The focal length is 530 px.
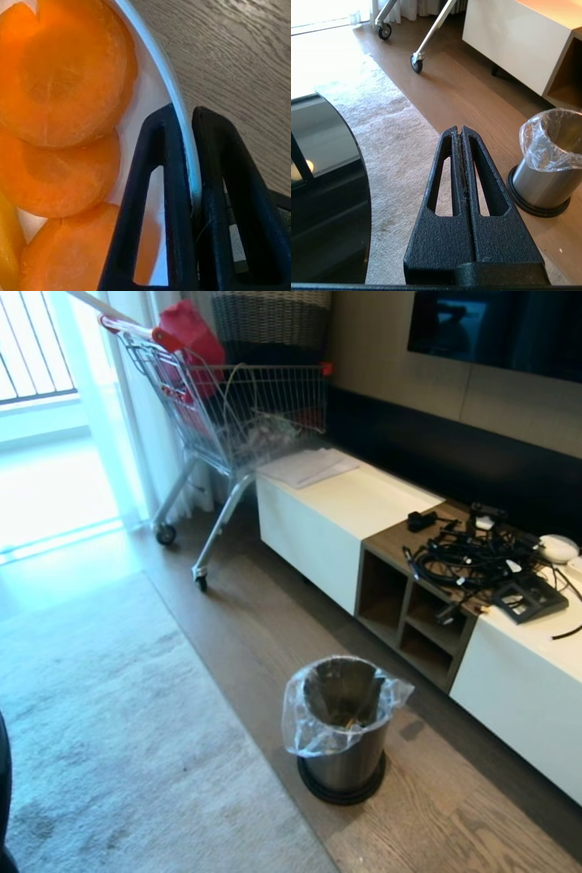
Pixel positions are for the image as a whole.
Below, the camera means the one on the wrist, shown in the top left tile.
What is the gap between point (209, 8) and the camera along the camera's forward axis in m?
0.683

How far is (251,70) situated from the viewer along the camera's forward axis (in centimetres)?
69.1

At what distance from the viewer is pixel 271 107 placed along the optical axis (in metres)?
0.698

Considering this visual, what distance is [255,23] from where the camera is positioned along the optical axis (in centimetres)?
68.1

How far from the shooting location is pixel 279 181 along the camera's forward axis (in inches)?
28.20

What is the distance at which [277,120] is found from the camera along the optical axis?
27.61 inches

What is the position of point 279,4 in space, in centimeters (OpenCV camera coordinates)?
(17.4, -18.3, 67.5)

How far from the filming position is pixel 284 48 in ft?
2.243

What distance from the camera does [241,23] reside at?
682 mm

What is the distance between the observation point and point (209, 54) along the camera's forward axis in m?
0.691
